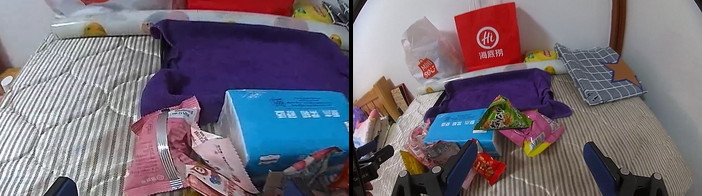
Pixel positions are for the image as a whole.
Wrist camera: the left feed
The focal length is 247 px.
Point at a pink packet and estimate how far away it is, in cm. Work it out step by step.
Pixel: (159, 151)
Edge pixels: (134, 146), (191, 150)
Apparent size = √((191 - 134)² + (150 - 146)²) = 57 px
Physical size ≈ 4.8 cm
Depth = focal length · physical size / apparent size = 247 · 4.8 / 57 = 20.8 cm
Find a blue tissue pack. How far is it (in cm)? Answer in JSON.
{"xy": [293, 125], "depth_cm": 20.4}
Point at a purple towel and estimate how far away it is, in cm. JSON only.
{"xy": [248, 63], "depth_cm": 37.5}
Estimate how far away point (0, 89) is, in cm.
53.3
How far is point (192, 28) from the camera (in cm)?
40.5
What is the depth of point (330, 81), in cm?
35.2
